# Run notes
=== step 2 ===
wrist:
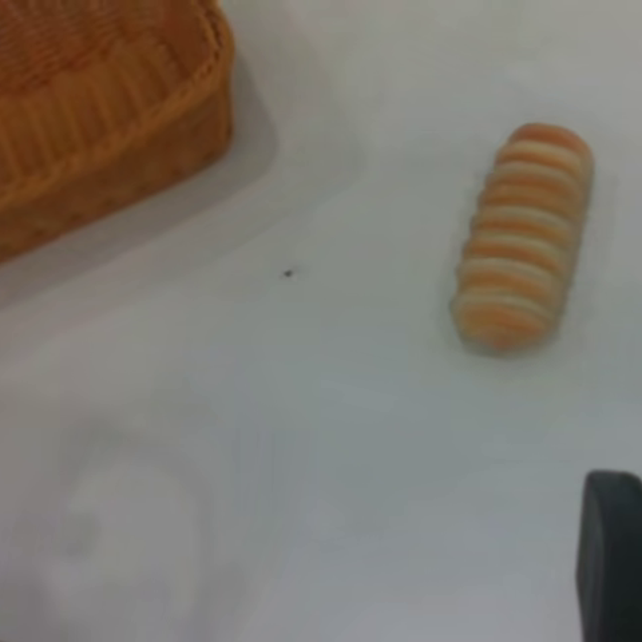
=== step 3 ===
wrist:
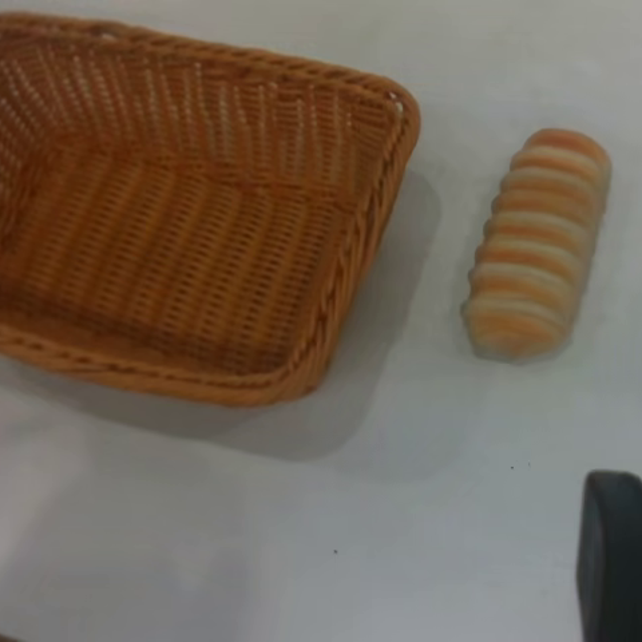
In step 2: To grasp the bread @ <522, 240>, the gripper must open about 0.06 m.
